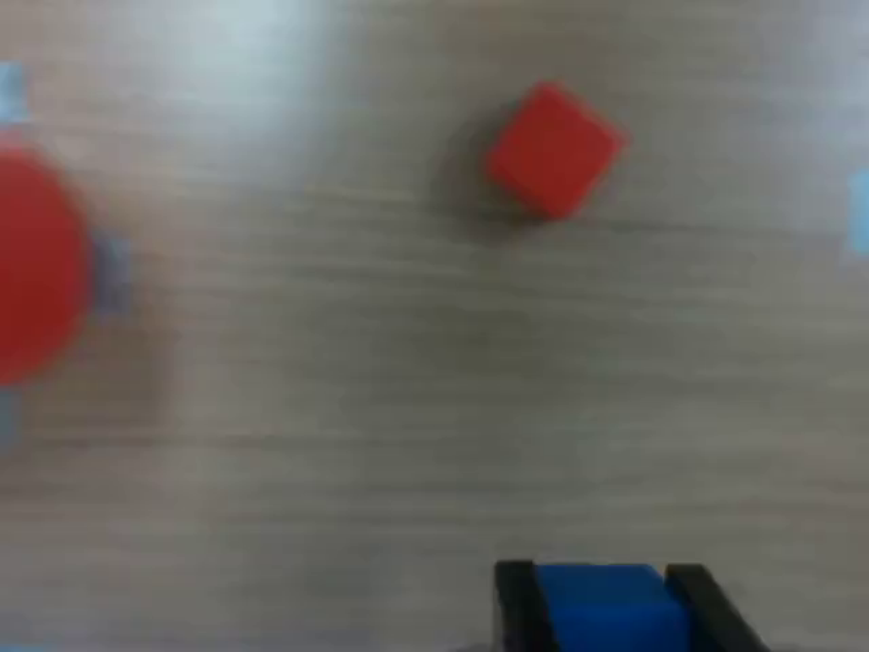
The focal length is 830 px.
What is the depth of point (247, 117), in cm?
23.2
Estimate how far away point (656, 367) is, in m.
0.243
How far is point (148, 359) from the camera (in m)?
0.243
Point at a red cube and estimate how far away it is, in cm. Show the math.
Position in the image: (557, 148)
Edge pixels: (520, 197), (586, 107)
Apparent size = sqrt((586 - 520)^2 + (197 - 107)^2) = 112 px
Actual size: about 2.7 cm
Distance from the camera = focal length * actual size / apparent size = 830 * 2.7 / 112 = 20.0 cm
